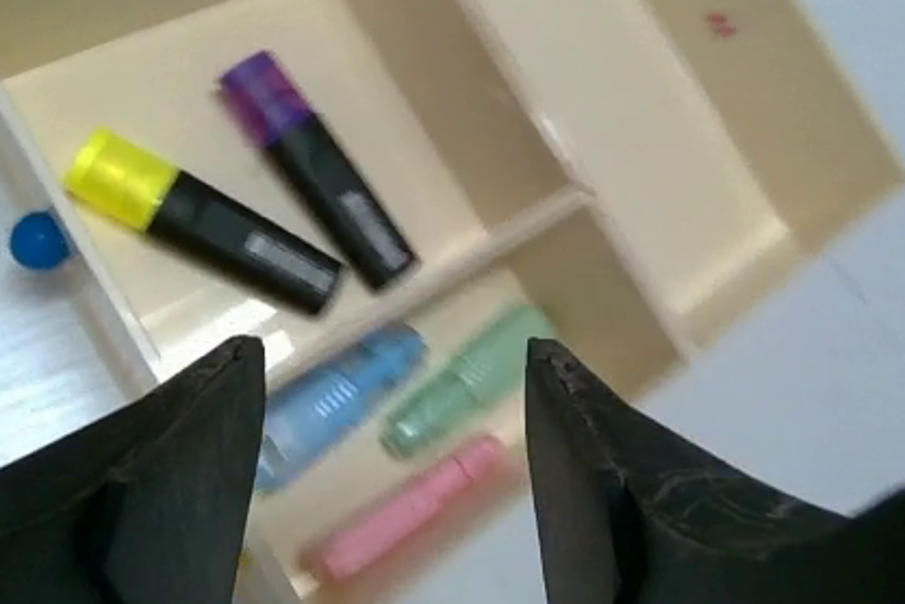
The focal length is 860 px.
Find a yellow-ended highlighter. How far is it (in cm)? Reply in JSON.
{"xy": [118, 177], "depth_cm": 29.9}
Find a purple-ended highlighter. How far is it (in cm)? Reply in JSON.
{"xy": [268, 105], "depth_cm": 32.9}
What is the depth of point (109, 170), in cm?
29.8
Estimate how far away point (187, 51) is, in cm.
34.2
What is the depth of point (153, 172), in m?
0.303
